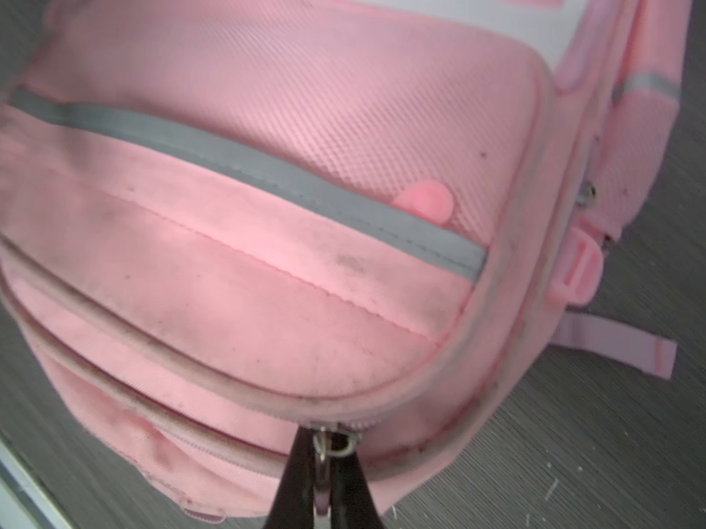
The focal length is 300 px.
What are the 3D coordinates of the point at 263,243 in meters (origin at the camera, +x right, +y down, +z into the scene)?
(-0.027, -0.006, 0.085)

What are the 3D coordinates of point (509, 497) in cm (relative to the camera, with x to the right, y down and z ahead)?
(11.2, 15.9, 22.7)

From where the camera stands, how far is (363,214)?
0.266 feet

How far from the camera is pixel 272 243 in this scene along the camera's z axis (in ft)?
0.276

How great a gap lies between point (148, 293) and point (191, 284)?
1.4cm

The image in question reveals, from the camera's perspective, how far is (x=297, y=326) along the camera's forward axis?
3.20 inches

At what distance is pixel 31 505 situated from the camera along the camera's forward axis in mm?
209

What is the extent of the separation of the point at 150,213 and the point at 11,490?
0.299m

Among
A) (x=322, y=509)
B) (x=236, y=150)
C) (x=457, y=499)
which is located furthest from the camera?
(x=457, y=499)

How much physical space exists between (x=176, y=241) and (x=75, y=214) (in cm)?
4.4

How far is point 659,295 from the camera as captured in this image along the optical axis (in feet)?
0.800

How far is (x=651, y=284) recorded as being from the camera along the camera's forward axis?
24.4 centimetres

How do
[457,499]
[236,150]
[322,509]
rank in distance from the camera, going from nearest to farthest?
[322,509] → [236,150] → [457,499]

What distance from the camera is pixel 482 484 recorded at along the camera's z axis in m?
0.227

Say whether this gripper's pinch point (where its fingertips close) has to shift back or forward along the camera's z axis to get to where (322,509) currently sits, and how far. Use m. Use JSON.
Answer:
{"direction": "back", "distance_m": 0.030}

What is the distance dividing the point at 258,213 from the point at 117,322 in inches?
2.07

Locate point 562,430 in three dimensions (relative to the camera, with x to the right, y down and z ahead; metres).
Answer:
(0.151, 0.113, 0.233)

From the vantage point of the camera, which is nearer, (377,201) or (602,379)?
(377,201)

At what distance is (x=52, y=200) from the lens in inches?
3.90

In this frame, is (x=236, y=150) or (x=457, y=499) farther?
(x=457, y=499)

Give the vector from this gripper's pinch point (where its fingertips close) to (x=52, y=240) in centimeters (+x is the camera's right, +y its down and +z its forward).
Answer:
(-9.5, -5.9, 0.0)

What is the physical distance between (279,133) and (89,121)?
8.0 cm

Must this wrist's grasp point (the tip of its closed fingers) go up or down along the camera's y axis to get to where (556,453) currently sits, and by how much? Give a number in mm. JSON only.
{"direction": "down", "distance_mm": 78}

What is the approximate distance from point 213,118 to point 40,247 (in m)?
0.073

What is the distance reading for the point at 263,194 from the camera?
85 mm

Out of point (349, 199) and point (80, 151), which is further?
point (80, 151)

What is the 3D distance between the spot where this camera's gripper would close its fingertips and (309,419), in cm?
1.3
